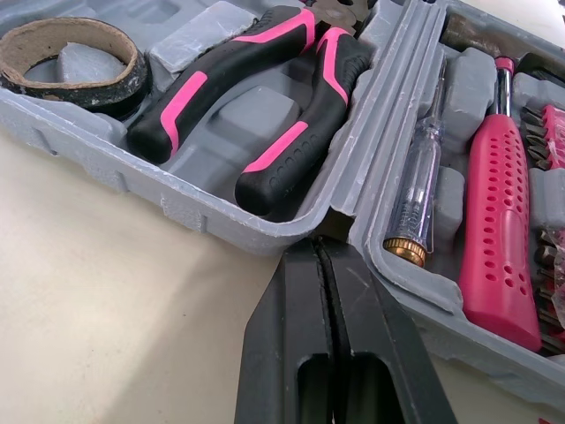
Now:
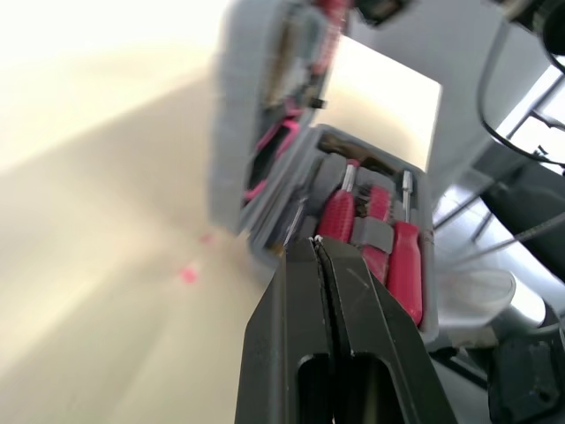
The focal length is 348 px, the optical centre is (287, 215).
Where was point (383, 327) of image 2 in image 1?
on the gripper
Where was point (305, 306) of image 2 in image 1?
on the gripper
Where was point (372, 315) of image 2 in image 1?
on the gripper
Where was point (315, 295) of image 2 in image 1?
on the gripper
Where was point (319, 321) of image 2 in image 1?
on the gripper
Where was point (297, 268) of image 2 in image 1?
on the gripper
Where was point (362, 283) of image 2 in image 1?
on the gripper
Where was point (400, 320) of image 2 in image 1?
on the gripper
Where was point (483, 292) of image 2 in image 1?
out of view
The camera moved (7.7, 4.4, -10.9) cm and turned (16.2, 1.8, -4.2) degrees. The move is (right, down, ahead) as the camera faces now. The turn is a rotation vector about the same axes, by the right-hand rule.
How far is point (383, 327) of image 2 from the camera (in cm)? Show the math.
Match in image 1: it moves with the camera, so can't triangulate
Estimated depth ≈ 6.1 cm
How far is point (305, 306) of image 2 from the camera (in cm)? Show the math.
Match in image 1: it moves with the camera, so can't triangulate
Estimated depth ≈ 6.3 cm
